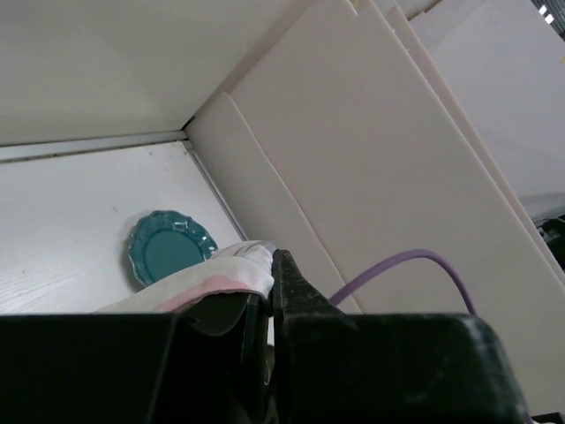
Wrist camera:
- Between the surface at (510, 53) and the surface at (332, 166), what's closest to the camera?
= surface at (332, 166)
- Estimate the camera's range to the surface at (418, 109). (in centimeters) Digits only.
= 66.4
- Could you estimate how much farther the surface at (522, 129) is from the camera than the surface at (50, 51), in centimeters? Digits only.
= 95.1
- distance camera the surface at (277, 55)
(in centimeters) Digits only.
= 75.5
